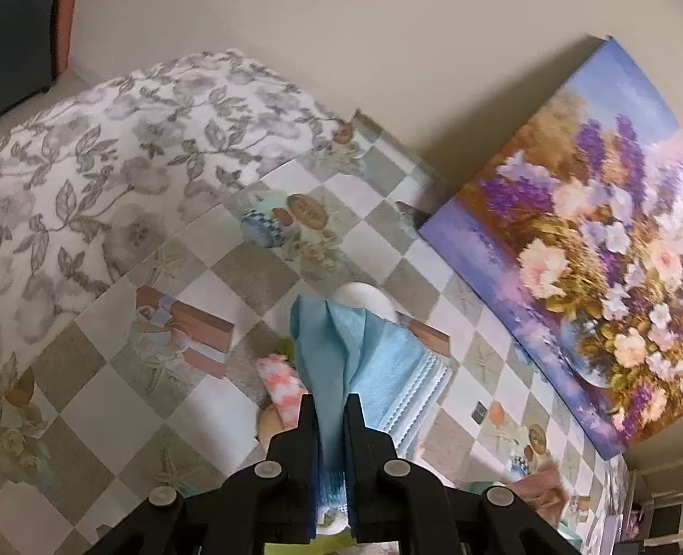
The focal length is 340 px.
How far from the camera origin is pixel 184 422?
8.65 inches

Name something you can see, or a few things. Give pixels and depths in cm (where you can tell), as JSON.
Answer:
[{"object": "light blue face mask", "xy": [360, 358], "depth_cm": 13.1}, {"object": "grey floral cloth", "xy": [26, 205]}, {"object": "checked tablecloth", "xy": [196, 293], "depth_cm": 27.4}]

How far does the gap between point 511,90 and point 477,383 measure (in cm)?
39.4

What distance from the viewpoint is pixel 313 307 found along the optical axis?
0.465ft

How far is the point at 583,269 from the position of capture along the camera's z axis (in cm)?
36.0

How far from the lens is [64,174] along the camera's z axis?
0.854ft

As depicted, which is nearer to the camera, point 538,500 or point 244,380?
point 538,500

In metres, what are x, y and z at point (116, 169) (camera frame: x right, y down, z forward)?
(-0.239, -0.126, 0.292)

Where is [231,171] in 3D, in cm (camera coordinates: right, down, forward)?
(-12.3, -12.4, 35.6)

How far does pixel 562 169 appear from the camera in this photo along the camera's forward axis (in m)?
0.327

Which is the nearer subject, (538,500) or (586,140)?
(538,500)

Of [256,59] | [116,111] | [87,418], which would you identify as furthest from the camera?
[256,59]

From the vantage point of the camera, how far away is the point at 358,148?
465mm

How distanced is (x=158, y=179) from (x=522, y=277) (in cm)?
45.4

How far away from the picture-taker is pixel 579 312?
0.382m

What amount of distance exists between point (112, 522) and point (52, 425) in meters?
0.088

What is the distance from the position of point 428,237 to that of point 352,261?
0.426 ft

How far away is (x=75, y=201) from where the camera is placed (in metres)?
0.255
